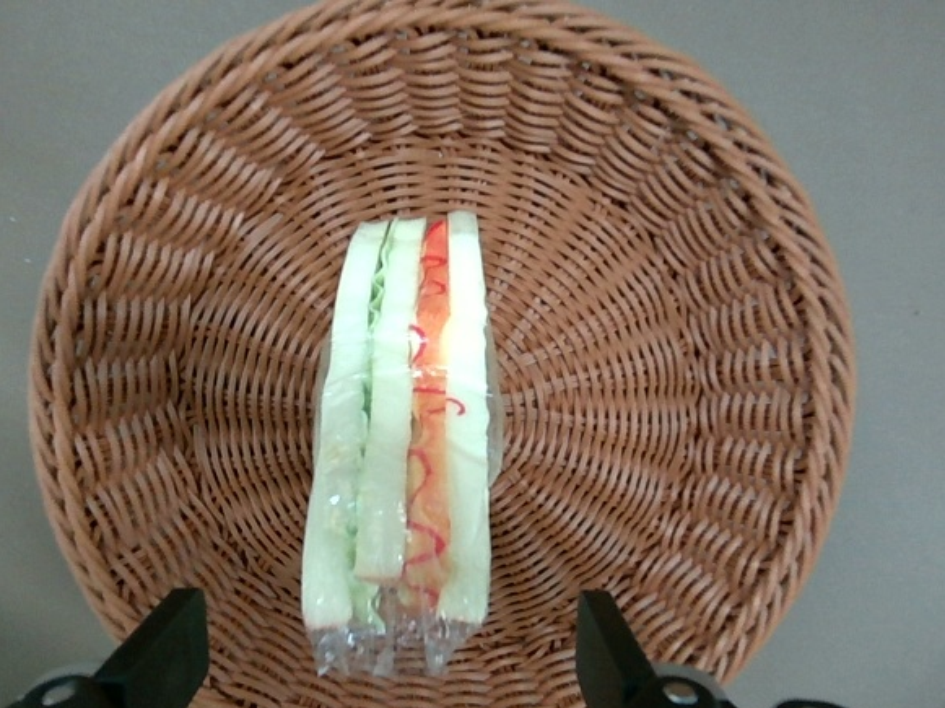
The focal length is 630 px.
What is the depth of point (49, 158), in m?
0.26
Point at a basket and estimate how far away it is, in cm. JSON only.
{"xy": [651, 326], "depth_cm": 25.9}
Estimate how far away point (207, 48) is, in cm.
25.3
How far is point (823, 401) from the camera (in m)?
0.22
